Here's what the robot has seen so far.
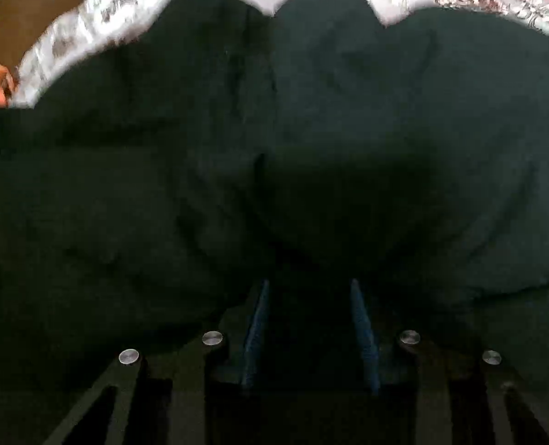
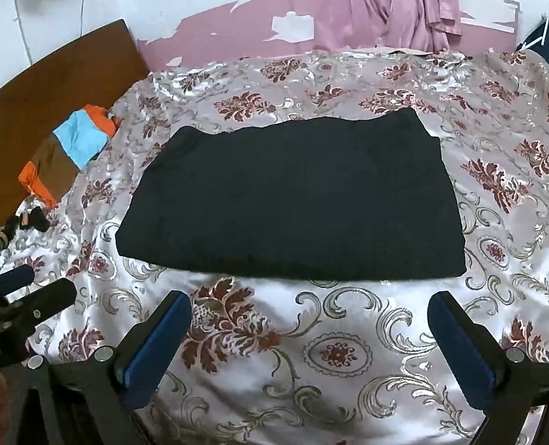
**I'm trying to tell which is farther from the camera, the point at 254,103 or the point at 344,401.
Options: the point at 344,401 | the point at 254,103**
the point at 254,103

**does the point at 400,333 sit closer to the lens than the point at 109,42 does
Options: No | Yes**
Yes

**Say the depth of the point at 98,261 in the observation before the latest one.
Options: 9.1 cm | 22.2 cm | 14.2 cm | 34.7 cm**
14.2 cm

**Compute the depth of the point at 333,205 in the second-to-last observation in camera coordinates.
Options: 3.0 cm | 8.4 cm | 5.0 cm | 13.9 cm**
13.9 cm

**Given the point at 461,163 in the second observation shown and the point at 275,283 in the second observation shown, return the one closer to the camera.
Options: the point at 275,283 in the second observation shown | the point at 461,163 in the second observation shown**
the point at 275,283 in the second observation shown

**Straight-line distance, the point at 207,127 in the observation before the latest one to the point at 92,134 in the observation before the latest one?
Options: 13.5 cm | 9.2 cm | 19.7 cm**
9.2 cm

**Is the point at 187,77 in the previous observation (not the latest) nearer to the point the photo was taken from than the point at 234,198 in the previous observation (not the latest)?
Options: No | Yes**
No

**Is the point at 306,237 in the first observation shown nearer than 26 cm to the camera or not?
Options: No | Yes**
Yes

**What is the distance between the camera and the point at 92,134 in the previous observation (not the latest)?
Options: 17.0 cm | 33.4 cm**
17.0 cm

